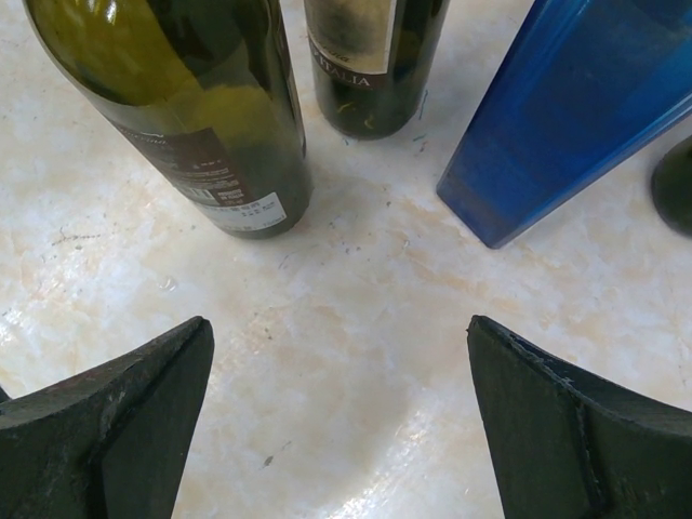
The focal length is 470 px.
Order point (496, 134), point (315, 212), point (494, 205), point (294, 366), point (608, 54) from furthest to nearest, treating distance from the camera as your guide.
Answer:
point (315, 212), point (294, 366), point (494, 205), point (496, 134), point (608, 54)

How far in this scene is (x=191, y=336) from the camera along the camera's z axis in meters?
0.127

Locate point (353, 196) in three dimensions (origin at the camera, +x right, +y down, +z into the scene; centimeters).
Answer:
(0.5, -4.3, 32.1)

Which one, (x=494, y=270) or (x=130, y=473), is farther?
(x=494, y=270)

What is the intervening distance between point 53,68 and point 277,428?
30.2cm

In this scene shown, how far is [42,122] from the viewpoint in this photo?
332 millimetres

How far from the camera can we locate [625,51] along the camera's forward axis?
132mm

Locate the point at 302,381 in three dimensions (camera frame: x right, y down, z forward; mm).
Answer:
(-28, 77, 296)

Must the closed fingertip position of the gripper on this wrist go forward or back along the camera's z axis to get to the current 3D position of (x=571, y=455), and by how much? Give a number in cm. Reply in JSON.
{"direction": "back", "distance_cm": 6.8}

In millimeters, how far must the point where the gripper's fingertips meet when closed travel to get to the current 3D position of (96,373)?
72

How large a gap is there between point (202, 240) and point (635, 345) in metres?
0.294

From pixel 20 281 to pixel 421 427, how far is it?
0.278 m

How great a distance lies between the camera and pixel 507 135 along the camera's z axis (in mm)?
204

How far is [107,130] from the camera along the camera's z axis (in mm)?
331

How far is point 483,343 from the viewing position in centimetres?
13.2

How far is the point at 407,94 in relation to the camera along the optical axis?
27.9 cm

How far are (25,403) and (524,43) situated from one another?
0.173 meters

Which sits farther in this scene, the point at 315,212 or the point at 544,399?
the point at 315,212

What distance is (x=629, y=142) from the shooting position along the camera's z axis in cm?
15.4

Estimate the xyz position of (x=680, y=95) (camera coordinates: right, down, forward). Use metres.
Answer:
(0.095, -0.046, 0.130)

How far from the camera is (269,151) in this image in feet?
0.654

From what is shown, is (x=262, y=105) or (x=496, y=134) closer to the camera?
(x=262, y=105)

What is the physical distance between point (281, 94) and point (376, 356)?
0.179 meters

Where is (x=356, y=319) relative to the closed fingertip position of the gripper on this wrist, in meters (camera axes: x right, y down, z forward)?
(0.009, 0.017, 0.155)

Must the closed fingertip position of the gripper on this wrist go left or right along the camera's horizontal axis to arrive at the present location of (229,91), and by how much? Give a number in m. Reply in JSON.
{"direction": "left", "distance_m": 0.035}

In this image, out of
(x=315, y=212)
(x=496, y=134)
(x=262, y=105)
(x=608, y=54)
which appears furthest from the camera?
(x=315, y=212)

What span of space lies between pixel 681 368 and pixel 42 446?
352 mm
